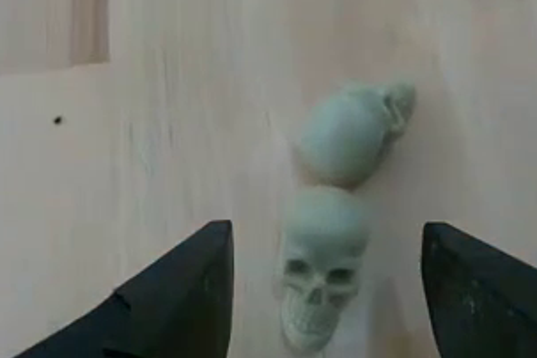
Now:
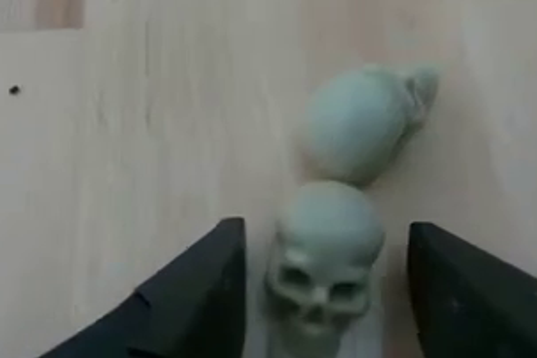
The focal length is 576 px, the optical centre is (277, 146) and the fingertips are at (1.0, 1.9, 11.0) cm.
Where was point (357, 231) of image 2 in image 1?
[346, 226]
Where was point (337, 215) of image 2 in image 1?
[330, 214]
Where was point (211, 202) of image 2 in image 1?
[227, 208]
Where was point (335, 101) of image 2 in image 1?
[326, 119]
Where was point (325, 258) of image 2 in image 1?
[321, 250]
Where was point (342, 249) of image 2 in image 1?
[335, 241]
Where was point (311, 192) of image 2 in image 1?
[308, 196]
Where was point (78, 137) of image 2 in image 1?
[113, 158]
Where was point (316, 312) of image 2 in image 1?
[315, 294]
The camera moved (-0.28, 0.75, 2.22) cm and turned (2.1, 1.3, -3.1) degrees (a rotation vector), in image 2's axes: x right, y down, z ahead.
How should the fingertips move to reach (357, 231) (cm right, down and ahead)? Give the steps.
Same point in image 1: (346, 226)
Lens distortion: small
Without the rotation = (346, 226) rotated by (-2.1, -1.3, 3.1) degrees = (328, 251)
Disparity in x = 328 − 357 = -29 px
Pixels from centre = 328 − 277 = 51 px
Depth = (focal length × move right − pixels from centre × move ahead) / disparity = (576 × (-0.28) − 51 × 2.22) / (-29) = (-161.28 − 113.22) / (-29) = -274.5 / (-29) = 9.5 cm
Right of the camera = (x − centre x) × depth / focal length = (357 − 277) × 9.5 / 576 = 1.3 cm
Down from the camera = (y − centre y) × depth / focal length = (231 − 146) × 9.5 / 576 = 1.4 cm
Offset = (right, down, depth) − fingertips = (1.3, 1.4, 9.5) − (1.0, 1.9, 11.0) = (0.3, -0.5, -1.5) cm
Between the fingers? maybe
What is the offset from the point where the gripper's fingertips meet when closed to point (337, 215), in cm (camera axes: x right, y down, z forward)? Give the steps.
Same point in image 1: (330, 214)
Lens distortion: small
Without the rotation = (330, 214) rotated by (-2.1, -1.3, 3.1) degrees = (313, 238)
Disparity in x = 313 − 337 = -24 px
Pixels from centre = 313 − 277 = 36 px
Depth = (focal length × move right − pixels from centre × move ahead) / disparity = (576 × (-0.28) − 36 × 2.22) / (-24) = (-161.28 − 79.92) / (-24) = -241.2 / (-24) = 10.0 cm
Right of the camera = (x − centre x) × depth / focal length = (337 − 277) × 10.0 / 576 = 1.0 cm
Down from the camera = (y − centre y) × depth / focal length = (215 − 146) × 10.0 / 576 = 1.2 cm
Offset = (right, down, depth) − fingertips = (1.0, 1.2, 10.0) − (1.0, 1.9, 11.0) = (0.0, -0.7, -1.0) cm
Between the fingers? yes
